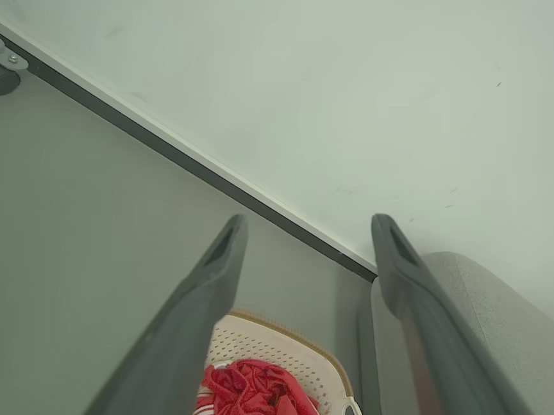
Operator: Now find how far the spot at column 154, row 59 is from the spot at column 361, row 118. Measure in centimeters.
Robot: 42.4
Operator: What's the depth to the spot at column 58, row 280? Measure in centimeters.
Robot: 47.9
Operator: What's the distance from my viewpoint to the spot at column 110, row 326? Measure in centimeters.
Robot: 48.2
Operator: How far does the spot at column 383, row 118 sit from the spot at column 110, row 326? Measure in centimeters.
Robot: 61.3
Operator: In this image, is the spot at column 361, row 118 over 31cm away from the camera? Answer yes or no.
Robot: yes
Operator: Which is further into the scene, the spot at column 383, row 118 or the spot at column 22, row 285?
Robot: spot at column 383, row 118
